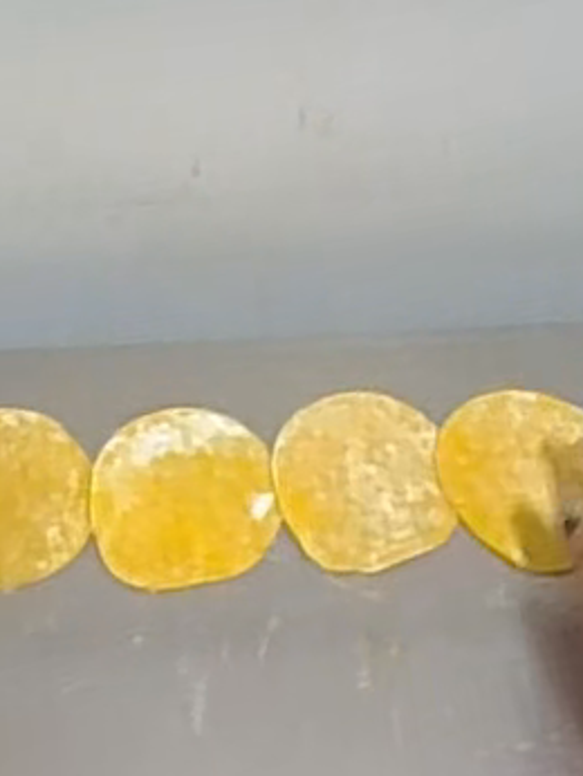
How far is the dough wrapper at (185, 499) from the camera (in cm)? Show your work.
Edge pixels: (89, 519), (279, 519)
Real span ≈ 8.0 cm
Span in the image = 279 − 89 = 190 px
Focal length ≈ 1440 px
Depth = focal length × real span ÷ span in the image = 1440 × 8.0 ÷ 190 = 60.6 cm
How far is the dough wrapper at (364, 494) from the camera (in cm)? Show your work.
Edge pixels: (280, 513), (454, 513)
Real span ≈ 7.4 cm
Span in the image = 454 − 280 = 174 px
Depth = focal length × real span ÷ span in the image = 1440 × 7.4 ÷ 174 = 61.2 cm
